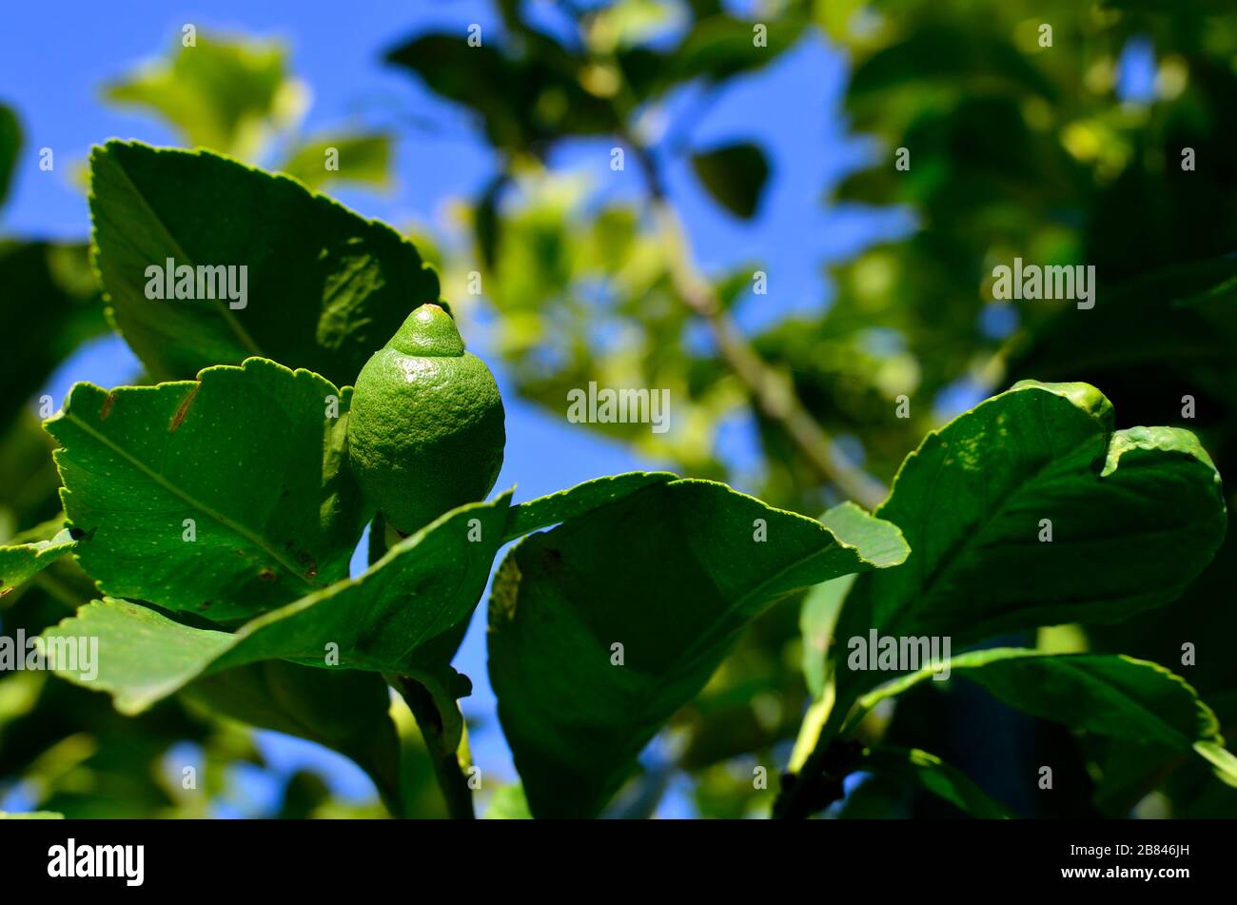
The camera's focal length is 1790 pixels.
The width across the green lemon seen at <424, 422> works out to 3.4 cm.
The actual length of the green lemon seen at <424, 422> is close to 4.8 cm.
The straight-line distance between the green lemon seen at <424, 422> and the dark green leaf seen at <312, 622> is 5.0 cm.
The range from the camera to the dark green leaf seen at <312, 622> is 35.4 cm.
